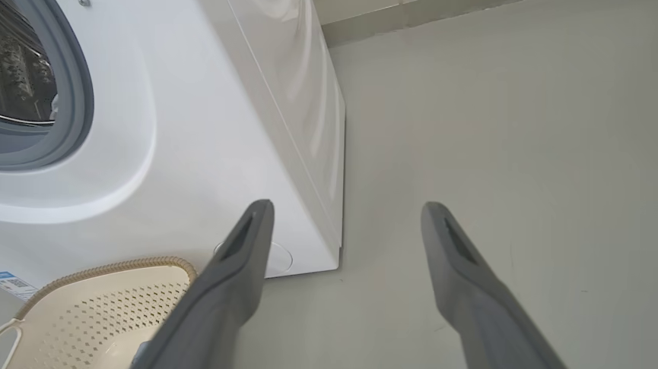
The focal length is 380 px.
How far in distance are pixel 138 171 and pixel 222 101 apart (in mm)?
139

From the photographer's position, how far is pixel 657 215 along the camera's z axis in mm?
410

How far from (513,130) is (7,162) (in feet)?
2.106

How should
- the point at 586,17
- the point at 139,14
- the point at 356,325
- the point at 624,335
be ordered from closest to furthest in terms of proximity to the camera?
1. the point at 139,14
2. the point at 624,335
3. the point at 356,325
4. the point at 586,17

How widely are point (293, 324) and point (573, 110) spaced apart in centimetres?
49.9

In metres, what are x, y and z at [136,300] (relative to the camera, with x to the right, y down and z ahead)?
(-0.258, 0.155, 0.523)

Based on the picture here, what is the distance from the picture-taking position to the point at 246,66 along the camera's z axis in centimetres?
29.7

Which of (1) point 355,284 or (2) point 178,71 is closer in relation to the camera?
(2) point 178,71

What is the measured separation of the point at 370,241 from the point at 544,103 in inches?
13.58

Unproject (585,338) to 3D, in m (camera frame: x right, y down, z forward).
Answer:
(0.249, 0.150, 0.369)

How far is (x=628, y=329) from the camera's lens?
0.360 m

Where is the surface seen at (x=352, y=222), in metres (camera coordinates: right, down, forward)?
(0.035, 0.054, 0.548)

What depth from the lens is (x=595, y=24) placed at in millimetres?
639

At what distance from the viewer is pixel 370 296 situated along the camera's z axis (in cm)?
47.3

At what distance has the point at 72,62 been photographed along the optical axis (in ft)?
0.972

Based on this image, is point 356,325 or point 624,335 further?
point 356,325

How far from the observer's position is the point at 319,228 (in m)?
0.426

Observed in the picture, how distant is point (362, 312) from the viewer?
46.4 cm

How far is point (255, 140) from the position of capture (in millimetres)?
324

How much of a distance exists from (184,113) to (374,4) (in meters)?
0.661

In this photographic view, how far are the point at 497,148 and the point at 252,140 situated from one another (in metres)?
0.383

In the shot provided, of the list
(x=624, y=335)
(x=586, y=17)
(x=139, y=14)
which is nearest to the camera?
(x=139, y=14)
